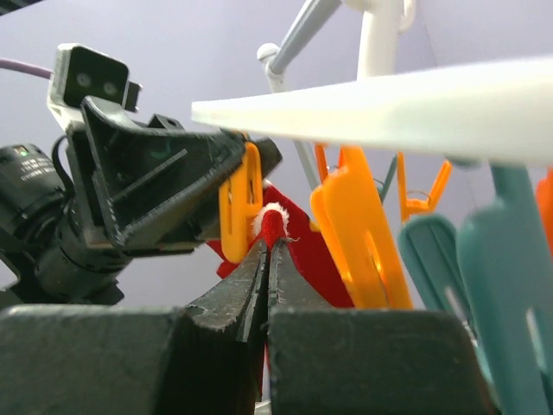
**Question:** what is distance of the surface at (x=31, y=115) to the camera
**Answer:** Somewhere near 65.4 centimeters.

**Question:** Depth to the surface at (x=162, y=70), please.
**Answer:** Around 65.3 centimeters.

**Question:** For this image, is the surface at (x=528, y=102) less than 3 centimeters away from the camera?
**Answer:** No.

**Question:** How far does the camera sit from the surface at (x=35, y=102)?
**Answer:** Estimated at 65.2 centimeters.

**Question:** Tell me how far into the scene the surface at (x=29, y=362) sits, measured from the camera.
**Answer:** It's about 3.1 centimeters away.

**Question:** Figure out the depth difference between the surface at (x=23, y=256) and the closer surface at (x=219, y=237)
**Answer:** Just about 4.6 centimeters.

